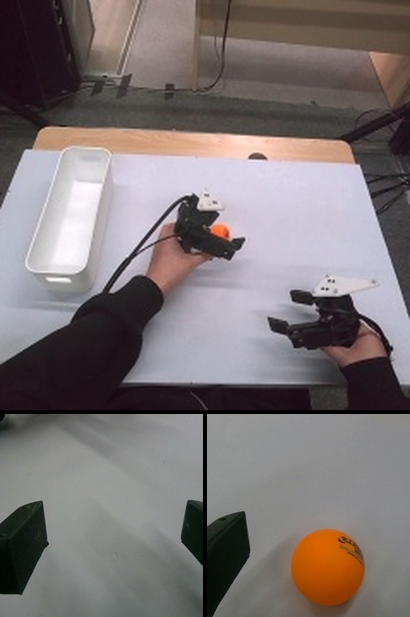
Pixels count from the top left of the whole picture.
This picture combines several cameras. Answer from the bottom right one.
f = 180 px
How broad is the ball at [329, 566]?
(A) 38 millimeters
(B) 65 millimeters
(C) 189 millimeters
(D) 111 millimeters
A
